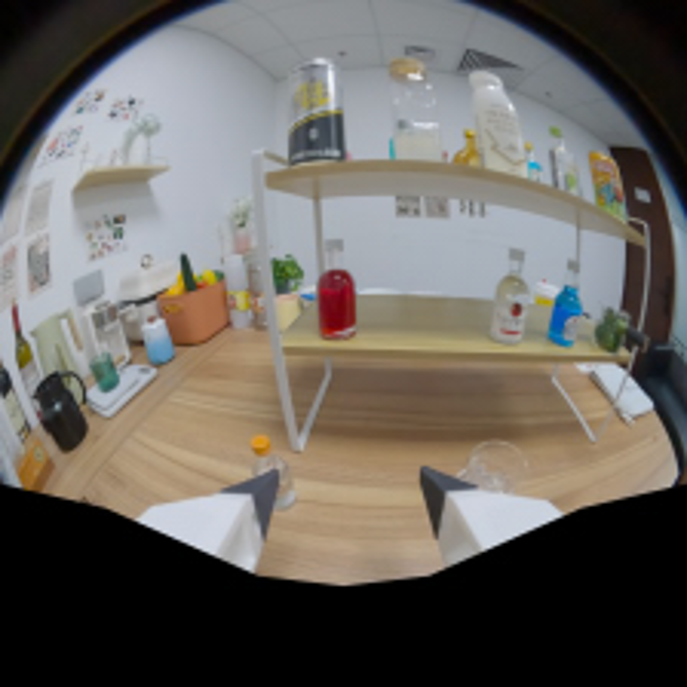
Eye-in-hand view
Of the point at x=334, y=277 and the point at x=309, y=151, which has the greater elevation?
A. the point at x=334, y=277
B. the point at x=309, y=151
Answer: B
